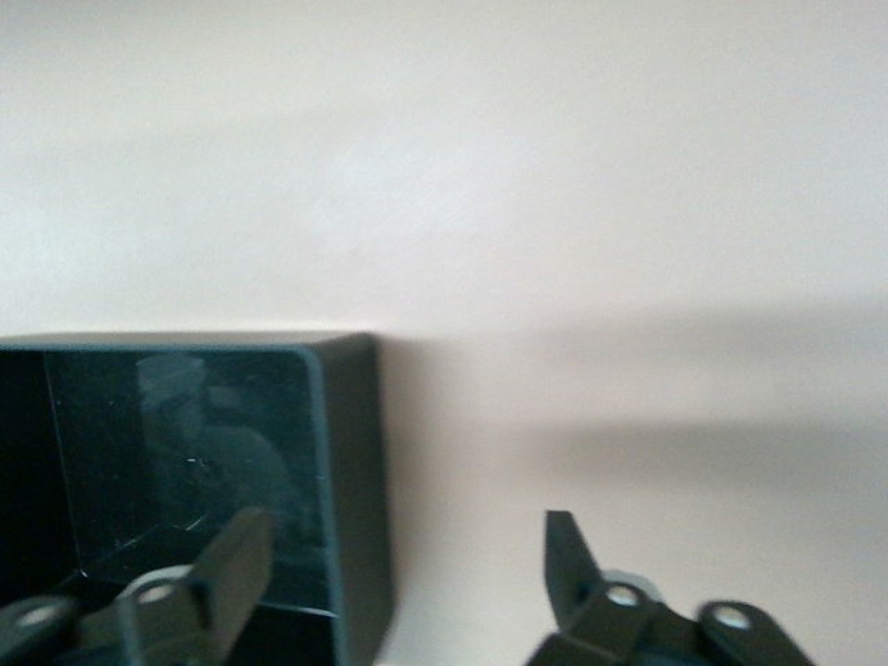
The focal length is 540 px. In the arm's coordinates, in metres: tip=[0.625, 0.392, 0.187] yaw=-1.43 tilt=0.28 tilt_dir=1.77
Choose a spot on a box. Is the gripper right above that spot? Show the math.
Box: pixel (140, 437)
Spot straight below the gripper: (509, 391)
Offset right in the picture ≈ -0.293 m
Offset up in the picture ≈ -0.052 m
Picture right, in the arm's axes = (cos(yaw), sin(yaw)) = (cos(-1.43), sin(-1.43)) = (0.140, -0.990)
Picture up, in the arm's axes = (-sin(yaw), cos(yaw)) = (0.990, 0.140)
Move = offset right * picture right + offset up * picture up = -0.293 * (0.140, -0.990) + (-0.052) * (0.990, 0.140) = (-0.092, 0.283) m
Target = tip + move = (0.625, 0.392) + (-0.092, 0.283) = (0.533, 0.675) m
Distance to move = sqrt((-0.092)^2 + 0.283^2) = 0.298 m
Lined up (within 0.02 m)? 0.298 >= 0.02, so no
